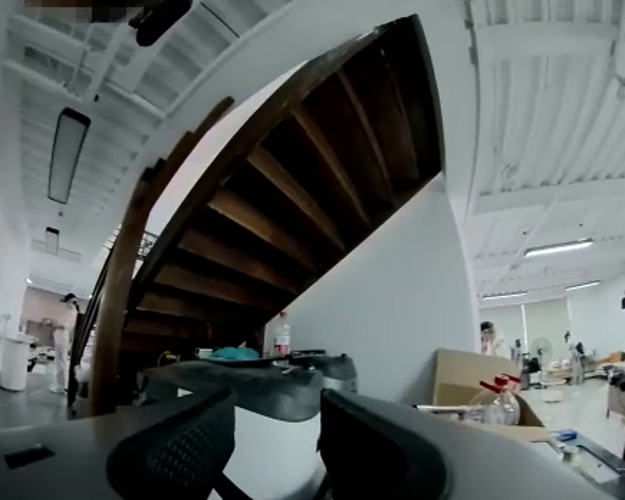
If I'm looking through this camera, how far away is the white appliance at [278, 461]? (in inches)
Roughly 14.8 in.
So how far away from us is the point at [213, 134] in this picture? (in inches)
42.6 in.
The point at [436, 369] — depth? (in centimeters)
The depth is 122.3 cm.
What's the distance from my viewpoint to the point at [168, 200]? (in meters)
It's 1.217 m away.
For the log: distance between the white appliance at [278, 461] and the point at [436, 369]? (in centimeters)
Somewhere around 125.6 cm.
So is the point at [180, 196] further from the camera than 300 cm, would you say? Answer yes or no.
no
